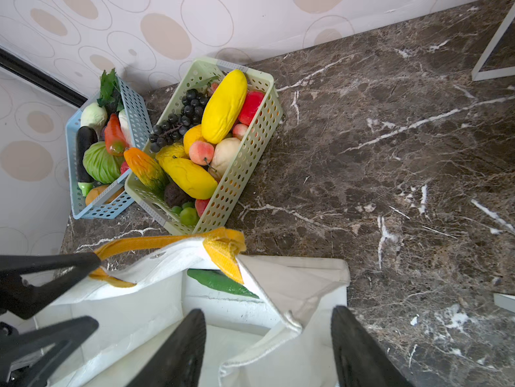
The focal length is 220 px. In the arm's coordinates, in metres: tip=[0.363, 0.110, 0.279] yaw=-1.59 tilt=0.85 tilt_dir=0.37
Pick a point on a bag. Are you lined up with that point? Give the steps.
Bag: at (267, 349)
Spot straight below the gripper: (336, 281)
Error right in the picture ≈ -0.020 m
Error up in the picture ≈ -0.025 m
Picture right, in the arm's axes = (cos(yaw), sin(yaw)) = (cos(-1.59), sin(-1.59)) = (-0.019, -1.000)
Picture up, in the arm's axes = (-sin(yaw), cos(yaw)) = (1.000, -0.019)
Move = error right × picture right + error up × picture up = -0.020 × (-0.019, -1.000) + (-0.025) × (1.000, -0.019) = (-0.025, 0.020) m
Target = tip + move = (0.363, 0.110) + (-0.025, 0.020) = (0.338, 0.130) m
Length of the move = √((-0.025)² + 0.020²) = 0.032 m
Lined up (within 0.02 m)? 0.032 ≥ 0.02, so no
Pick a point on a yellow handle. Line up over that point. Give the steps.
Yellow handle: at (224, 242)
Spot straight below the gripper: (336, 281)
Error right in the picture ≈ -0.061 m
Error up in the picture ≈ 0.038 m
Picture right, in the arm's axes = (cos(yaw), sin(yaw)) = (cos(-1.59), sin(-1.59)) = (-0.019, -1.000)
Picture up, in the arm's axes = (-sin(yaw), cos(yaw)) = (1.000, -0.019)
Move = error right × picture right + error up × picture up = -0.061 × (-0.019, -1.000) + 0.038 × (1.000, -0.019) = (0.039, 0.060) m
Target = tip + move = (0.363, 0.110) + (0.039, 0.060) = (0.402, 0.170) m
Length of the move = √(0.039² + 0.060²) = 0.072 m
Already lined up (within 0.02 m)? 0.072 ≥ 0.02, so no
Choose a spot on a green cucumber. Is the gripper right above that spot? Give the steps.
Green cucumber: at (209, 278)
Spot straight below the gripper: (336, 281)
Error right in the picture ≈ -0.213 m
Error up in the picture ≈ 0.003 m
Picture right, in the arm's axes = (cos(yaw), sin(yaw)) = (cos(-1.59), sin(-1.59)) = (-0.019, -1.000)
Picture up, in the arm's axes = (-sin(yaw), cos(yaw)) = (1.000, -0.019)
Move = error right × picture right + error up × picture up = -0.213 × (-0.019, -1.000) + 0.003 × (1.000, -0.019) = (0.007, 0.213) m
Target = tip + move = (0.363, 0.110) + (0.007, 0.213) = (0.370, 0.323) m
Length of the move = √(0.007² + 0.213²) = 0.213 m
Lined up (within 0.02 m)? 0.213 ≥ 0.02, so no
